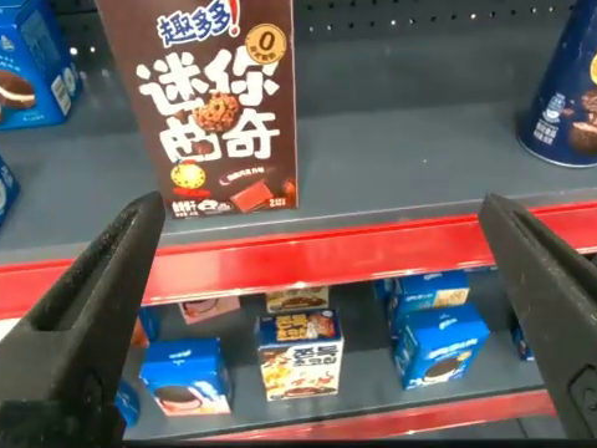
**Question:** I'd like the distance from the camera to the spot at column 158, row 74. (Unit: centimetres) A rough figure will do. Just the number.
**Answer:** 21

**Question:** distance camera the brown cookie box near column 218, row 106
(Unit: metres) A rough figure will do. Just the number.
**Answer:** 0.22

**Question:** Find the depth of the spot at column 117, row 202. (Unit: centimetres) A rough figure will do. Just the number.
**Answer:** 29

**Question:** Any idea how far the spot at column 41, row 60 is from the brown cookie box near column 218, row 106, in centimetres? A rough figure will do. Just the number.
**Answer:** 22

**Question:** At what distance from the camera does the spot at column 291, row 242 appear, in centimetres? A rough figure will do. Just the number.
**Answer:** 27

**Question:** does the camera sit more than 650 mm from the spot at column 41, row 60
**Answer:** no

